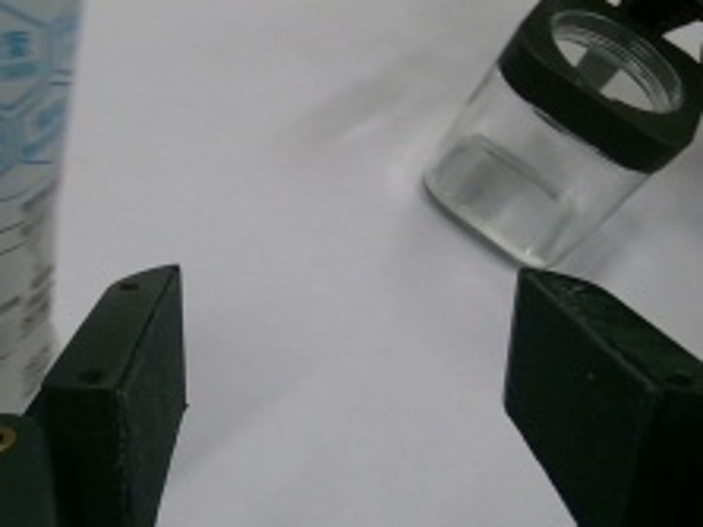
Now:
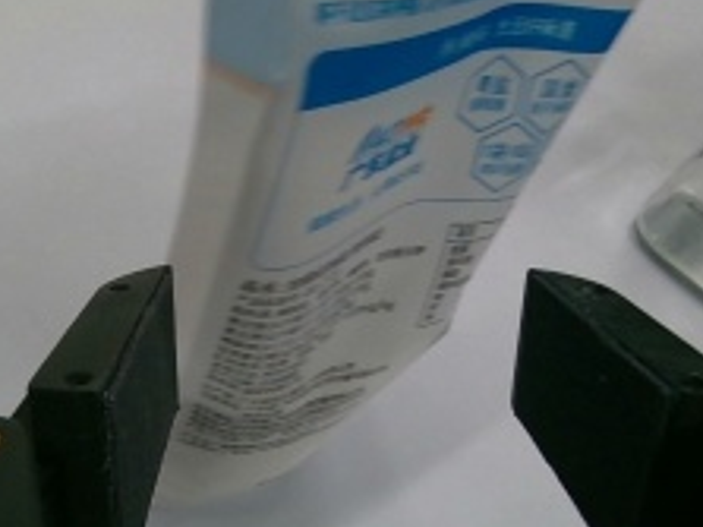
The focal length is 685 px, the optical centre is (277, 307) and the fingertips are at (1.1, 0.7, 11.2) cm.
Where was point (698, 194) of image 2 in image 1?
[493, 136]
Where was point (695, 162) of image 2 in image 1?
[472, 105]
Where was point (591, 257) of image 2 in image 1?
[375, 222]
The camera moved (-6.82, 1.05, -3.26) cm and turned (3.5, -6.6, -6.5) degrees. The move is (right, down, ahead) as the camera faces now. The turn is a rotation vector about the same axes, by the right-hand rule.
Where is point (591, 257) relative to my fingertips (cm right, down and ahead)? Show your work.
In image 1: (375, 222)
Lens distortion: small
With the camera's turn undone = (375, 222) rotated by (-3.5, 6.6, 6.5) degrees = (463, 279)
Disparity in x = 463 - 591 = -128 px
Pixels from centre = 463 - 277 = 186 px
Depth = (focal length * move right - pixels from centre * move ahead) / disparity = (685 * (-6.82) - 186 * (-3.26)) / (-128) = (-4671.7 - (-606.36)) / (-128) = -4065.34 / (-128) = 31.8 cm
Right of the camera = (x - centre x) * depth / focal length = (591 - 277) * 31.8 / 685 = 14.6 cm
Down from the camera = (y - centre y) * depth / focal length = (257 - 307) * 31.8 / 685 = -2.3 cm
From the fingertips = (right, down, depth) - fingertips = (14.6, -2.3, 31.8) - (1.1, 0.7, 11.2) = (13.5, -3.0, 20.6) cm
Is that point where the fingertips would close? no
